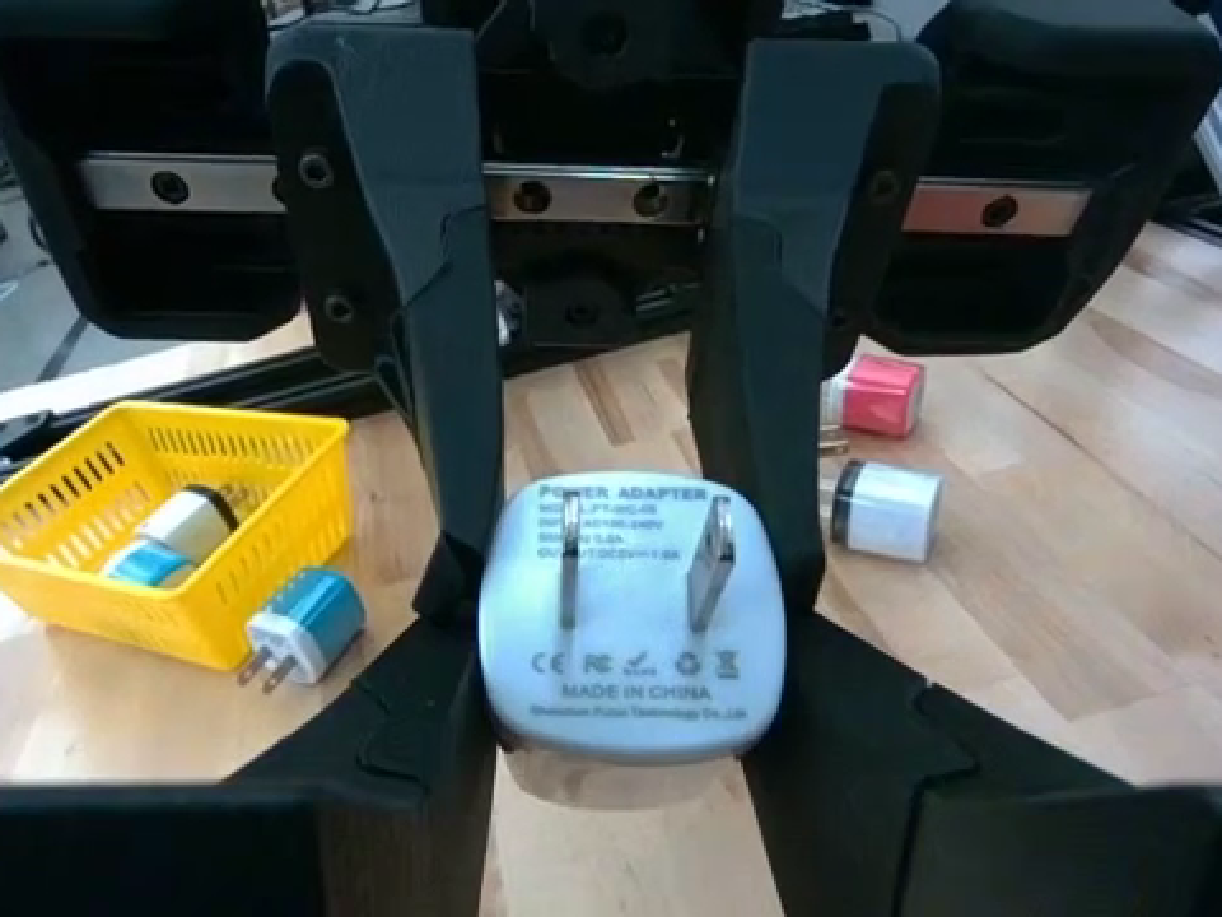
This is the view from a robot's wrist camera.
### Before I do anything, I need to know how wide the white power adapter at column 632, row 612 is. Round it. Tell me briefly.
Around 3 centimeters across.

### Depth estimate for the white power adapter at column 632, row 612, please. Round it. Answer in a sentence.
That's 8 centimeters.

